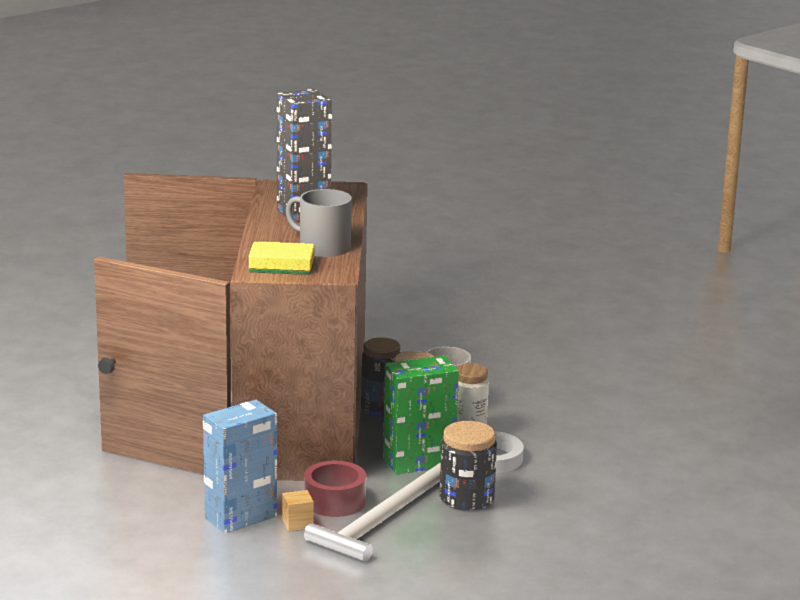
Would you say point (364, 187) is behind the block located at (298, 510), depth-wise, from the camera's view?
yes

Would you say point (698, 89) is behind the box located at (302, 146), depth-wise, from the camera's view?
yes

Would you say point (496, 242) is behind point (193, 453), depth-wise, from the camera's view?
yes

